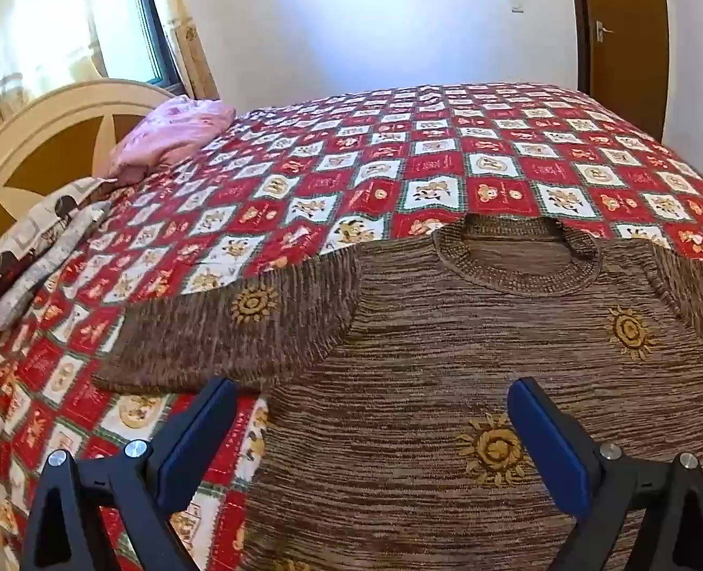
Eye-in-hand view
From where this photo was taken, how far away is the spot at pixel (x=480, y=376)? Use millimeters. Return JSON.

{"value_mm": 220}

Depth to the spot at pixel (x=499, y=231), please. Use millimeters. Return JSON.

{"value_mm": 339}

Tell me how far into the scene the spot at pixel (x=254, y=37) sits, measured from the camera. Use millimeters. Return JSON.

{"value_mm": 1757}

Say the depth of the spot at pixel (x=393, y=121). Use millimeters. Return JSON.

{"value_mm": 767}

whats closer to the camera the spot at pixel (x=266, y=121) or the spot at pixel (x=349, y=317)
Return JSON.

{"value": "spot at pixel (x=349, y=317)"}

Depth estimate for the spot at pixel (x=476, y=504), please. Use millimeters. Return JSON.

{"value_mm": 155}

